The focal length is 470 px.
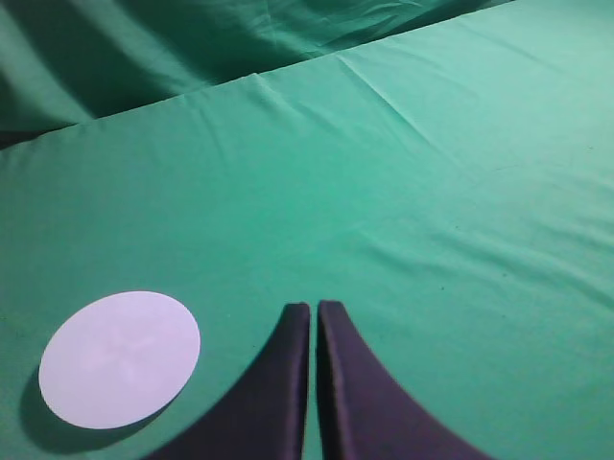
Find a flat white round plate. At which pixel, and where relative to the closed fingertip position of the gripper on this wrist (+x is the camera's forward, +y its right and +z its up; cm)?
(120, 359), offset (24.5, -14.6, -8.0)

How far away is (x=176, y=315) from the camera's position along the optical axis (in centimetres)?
39.3

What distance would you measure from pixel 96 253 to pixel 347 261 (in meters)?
0.245

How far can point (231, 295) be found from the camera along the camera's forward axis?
408mm

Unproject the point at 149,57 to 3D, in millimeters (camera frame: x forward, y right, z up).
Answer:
(662, -220, 219)

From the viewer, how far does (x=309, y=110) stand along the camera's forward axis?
0.614 meters

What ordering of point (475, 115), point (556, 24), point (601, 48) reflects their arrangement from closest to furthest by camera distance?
point (475, 115) → point (601, 48) → point (556, 24)

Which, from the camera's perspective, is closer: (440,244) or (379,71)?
(440,244)

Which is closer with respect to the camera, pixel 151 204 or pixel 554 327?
pixel 554 327

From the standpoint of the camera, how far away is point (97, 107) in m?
0.674

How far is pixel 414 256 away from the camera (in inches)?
16.37

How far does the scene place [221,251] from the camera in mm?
447

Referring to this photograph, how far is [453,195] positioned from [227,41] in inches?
16.39

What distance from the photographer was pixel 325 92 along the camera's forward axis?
0.644 metres

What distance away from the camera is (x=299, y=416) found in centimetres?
7.2

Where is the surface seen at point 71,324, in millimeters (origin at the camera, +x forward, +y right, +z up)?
(386, -191, -90)

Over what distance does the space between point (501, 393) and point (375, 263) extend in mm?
141

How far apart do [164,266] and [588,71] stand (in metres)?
0.565
